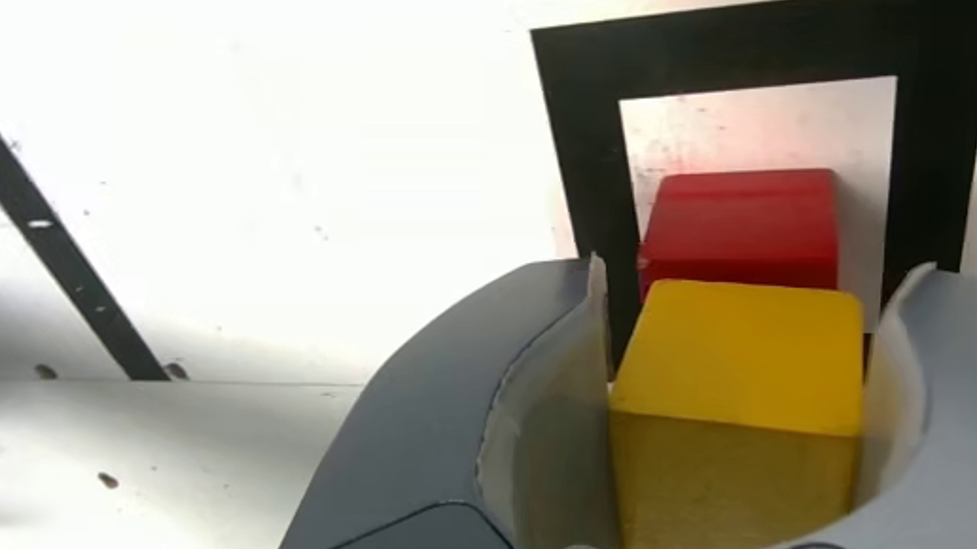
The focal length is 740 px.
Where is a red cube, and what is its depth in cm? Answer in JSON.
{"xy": [739, 228], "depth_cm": 15.9}
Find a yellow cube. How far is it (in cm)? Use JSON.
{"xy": [746, 390], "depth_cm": 11.8}
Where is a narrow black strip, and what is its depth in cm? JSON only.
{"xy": [65, 267], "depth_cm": 24.9}
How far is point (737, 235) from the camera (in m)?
0.16
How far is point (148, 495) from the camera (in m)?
0.33
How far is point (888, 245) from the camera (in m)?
0.18
